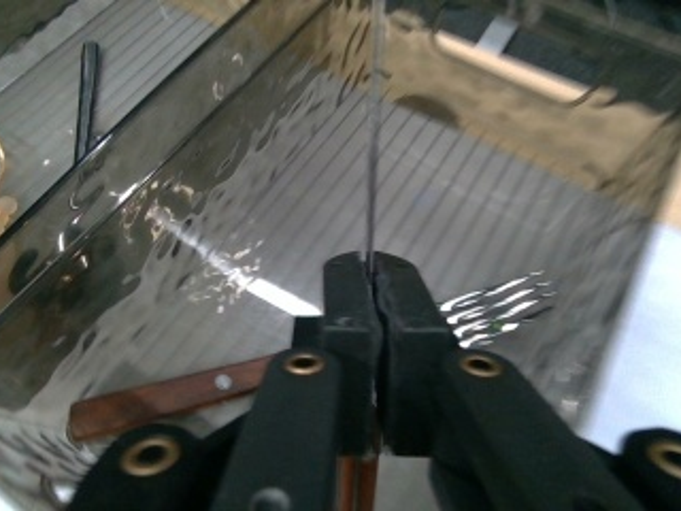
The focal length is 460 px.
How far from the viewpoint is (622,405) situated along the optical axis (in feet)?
0.660

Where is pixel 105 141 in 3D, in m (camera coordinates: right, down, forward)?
(-0.083, -0.040, 0.158)

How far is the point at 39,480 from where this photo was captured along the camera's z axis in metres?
0.125

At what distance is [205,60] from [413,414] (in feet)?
0.540

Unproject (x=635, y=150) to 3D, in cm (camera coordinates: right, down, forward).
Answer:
(14.2, -5.1, 22.9)

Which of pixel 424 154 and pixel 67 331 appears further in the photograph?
pixel 424 154

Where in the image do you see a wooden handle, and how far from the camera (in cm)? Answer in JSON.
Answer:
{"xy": [167, 397], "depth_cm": 18.0}

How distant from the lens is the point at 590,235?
0.746ft

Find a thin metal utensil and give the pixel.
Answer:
(373,128)

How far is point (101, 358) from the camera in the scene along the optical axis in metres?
0.199

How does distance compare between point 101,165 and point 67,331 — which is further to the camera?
point 67,331

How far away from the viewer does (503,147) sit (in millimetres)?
259

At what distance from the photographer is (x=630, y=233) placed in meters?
0.171

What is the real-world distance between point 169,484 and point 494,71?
0.830ft

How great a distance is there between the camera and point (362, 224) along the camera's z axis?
0.234 metres

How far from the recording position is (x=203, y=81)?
19.0 centimetres

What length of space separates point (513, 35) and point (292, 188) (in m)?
0.131

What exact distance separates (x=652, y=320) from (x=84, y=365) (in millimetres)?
258

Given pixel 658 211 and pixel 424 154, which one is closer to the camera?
pixel 658 211
